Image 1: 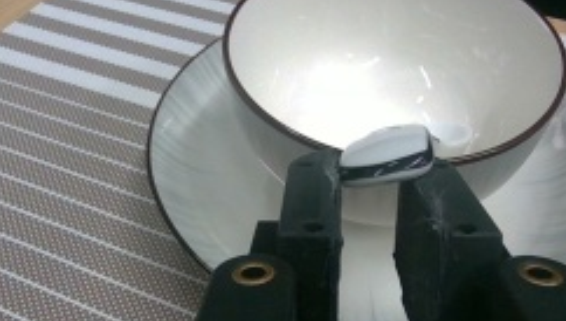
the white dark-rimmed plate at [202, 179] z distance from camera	208 millimetres
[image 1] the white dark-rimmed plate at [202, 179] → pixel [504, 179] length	115 millimetres
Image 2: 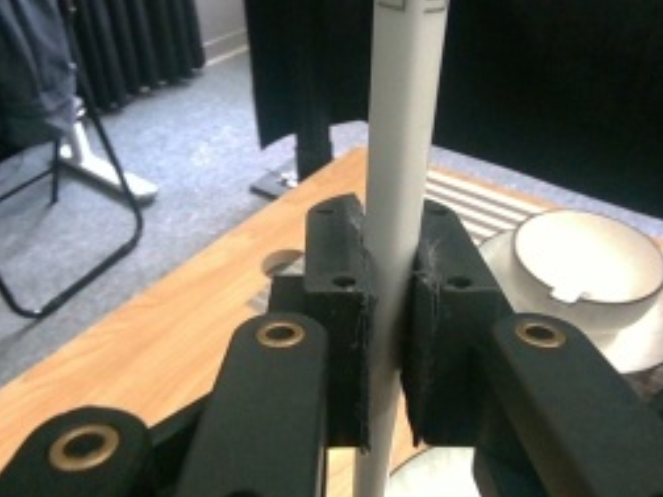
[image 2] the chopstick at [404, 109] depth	75 millimetres
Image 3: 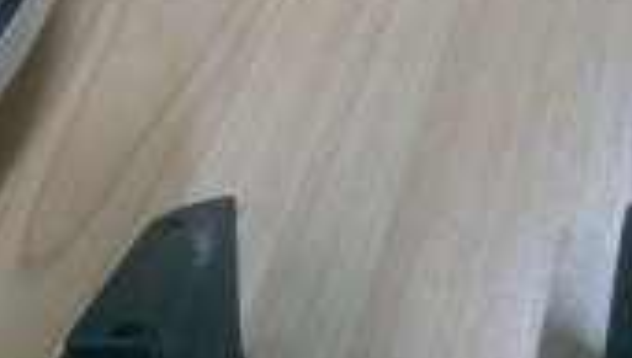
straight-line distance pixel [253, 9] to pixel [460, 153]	45 millimetres
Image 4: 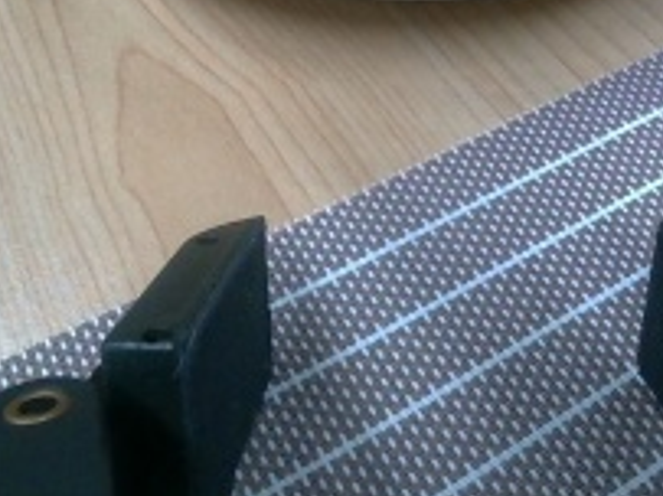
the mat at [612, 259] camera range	117 millimetres
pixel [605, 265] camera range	117 millimetres
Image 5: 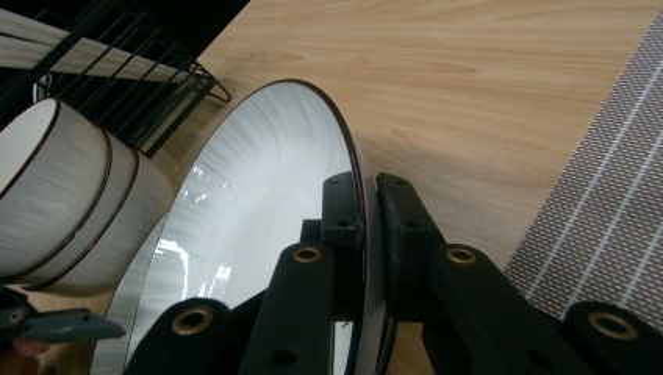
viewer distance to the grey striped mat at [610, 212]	136 millimetres
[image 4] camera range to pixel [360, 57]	143 millimetres
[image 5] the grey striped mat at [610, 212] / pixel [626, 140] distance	37 millimetres
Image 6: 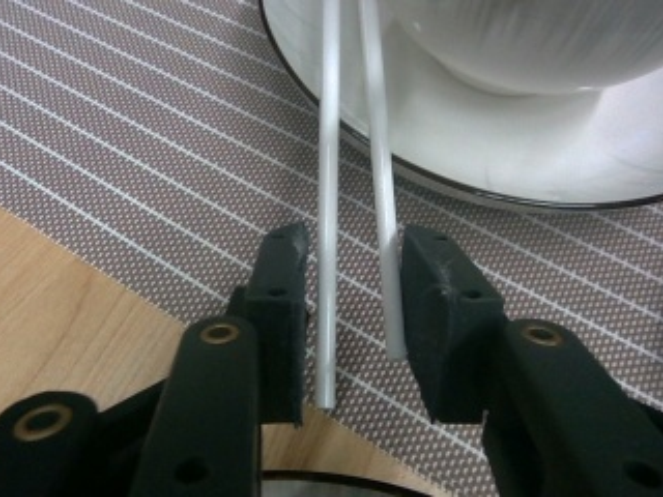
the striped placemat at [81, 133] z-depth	160 millimetres
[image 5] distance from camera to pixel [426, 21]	267 millimetres
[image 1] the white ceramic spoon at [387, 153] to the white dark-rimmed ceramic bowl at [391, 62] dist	125 millimetres
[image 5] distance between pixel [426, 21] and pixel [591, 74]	133 millimetres
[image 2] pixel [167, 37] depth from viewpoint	2325 millimetres
